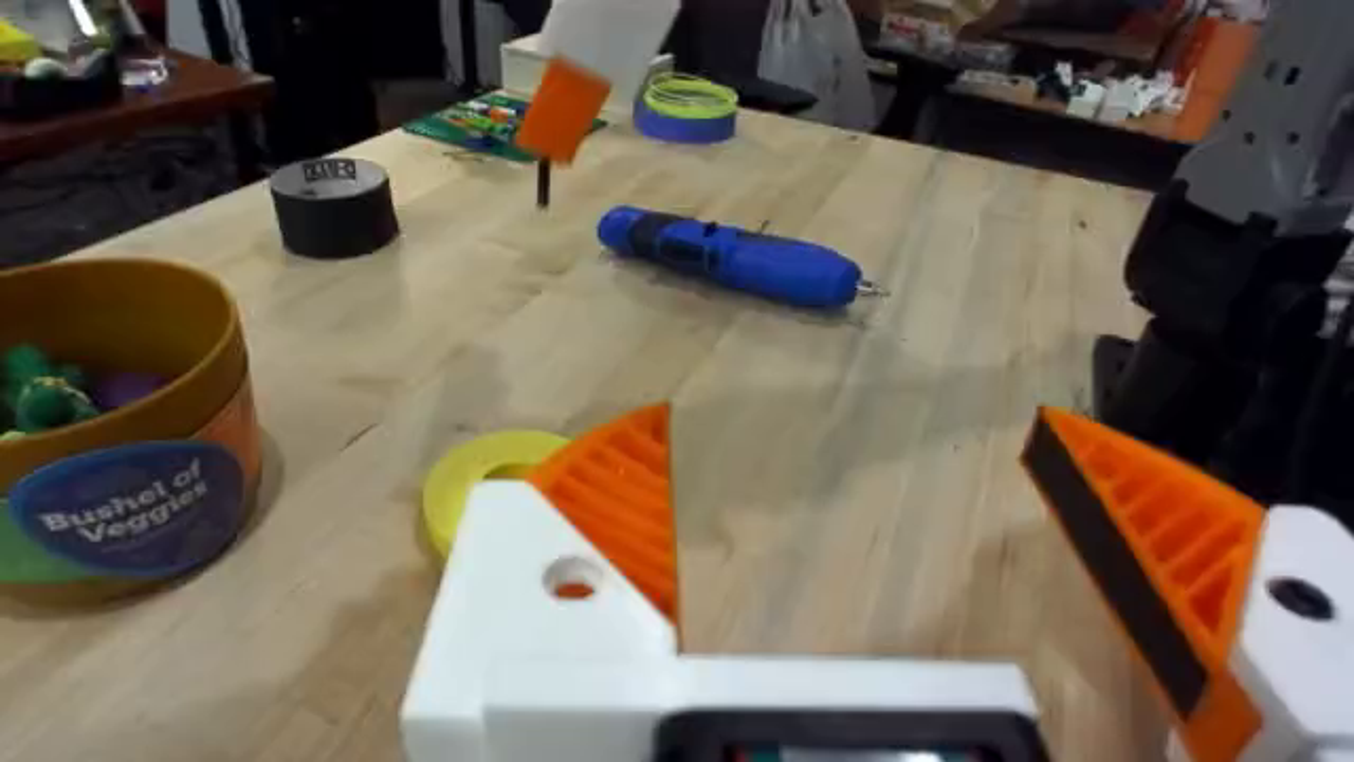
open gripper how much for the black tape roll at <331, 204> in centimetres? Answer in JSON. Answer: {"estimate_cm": 8}
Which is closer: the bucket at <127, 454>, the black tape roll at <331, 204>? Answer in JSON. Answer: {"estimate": "bucket"}
